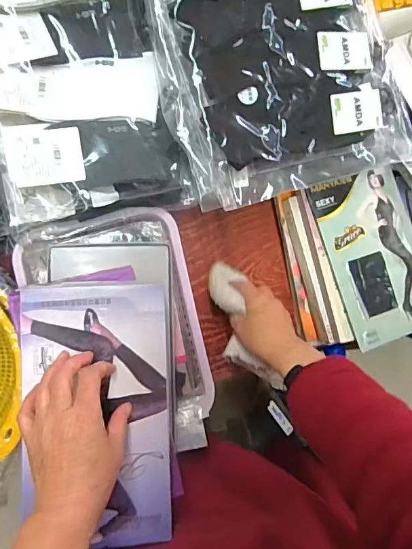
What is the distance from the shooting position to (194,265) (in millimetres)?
678

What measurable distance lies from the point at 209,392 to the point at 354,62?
48.6cm

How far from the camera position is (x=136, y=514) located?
47.0 centimetres

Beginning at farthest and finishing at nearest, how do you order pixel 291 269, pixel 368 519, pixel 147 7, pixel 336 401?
1. pixel 291 269
2. pixel 147 7
3. pixel 336 401
4. pixel 368 519

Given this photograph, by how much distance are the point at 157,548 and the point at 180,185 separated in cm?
41.6

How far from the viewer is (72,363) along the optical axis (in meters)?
0.435

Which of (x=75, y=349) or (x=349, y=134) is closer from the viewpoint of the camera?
(x=75, y=349)

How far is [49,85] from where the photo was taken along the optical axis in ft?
1.644

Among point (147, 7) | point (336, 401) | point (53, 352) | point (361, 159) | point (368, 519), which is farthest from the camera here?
point (361, 159)

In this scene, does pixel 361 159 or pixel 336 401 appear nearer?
pixel 336 401

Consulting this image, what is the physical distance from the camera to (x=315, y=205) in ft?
1.993

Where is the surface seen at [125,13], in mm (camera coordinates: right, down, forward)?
(-107, -346, 529)

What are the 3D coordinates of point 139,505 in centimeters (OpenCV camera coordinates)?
(-7.1, 23.9, 47.1)

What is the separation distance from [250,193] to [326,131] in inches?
5.13

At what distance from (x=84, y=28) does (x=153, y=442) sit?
0.501m

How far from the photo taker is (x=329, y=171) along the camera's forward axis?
594 mm

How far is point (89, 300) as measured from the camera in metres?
0.458

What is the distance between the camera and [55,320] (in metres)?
0.450

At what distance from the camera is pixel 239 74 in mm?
515

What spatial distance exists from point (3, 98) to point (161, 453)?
446 millimetres

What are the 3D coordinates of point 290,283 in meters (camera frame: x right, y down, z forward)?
(0.135, 0.012, 0.696)

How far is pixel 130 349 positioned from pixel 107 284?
75 millimetres

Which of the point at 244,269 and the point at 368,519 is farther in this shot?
the point at 244,269
